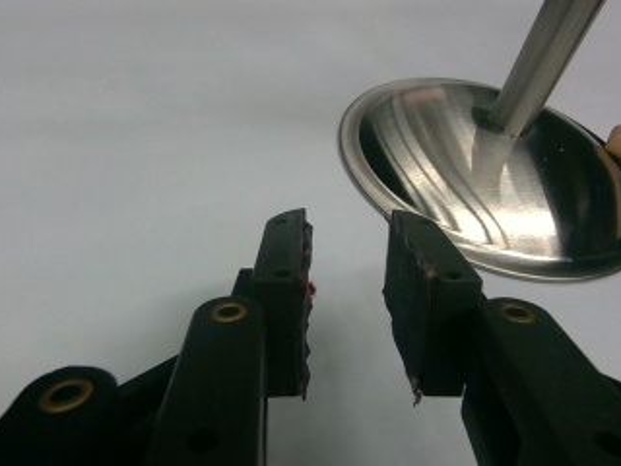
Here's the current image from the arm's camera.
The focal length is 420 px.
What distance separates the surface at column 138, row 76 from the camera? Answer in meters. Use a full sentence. The distance between the lens and the surface at column 138, row 76 is 0.217 m.
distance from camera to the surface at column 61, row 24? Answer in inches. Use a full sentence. The camera is separated from the surface at column 61, row 24 by 9.7 in.
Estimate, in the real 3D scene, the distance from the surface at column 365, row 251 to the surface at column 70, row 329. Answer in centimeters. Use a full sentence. Measured point to point, the surface at column 365, row 251 and the surface at column 70, row 329 are 9.8 cm apart.
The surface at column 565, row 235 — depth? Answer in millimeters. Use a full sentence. The depth of the surface at column 565, row 235 is 167 mm.
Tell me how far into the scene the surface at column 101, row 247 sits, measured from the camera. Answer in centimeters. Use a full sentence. The camera sees the surface at column 101, row 247 at a depth of 14.2 cm.
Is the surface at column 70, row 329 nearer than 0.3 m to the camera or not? Yes
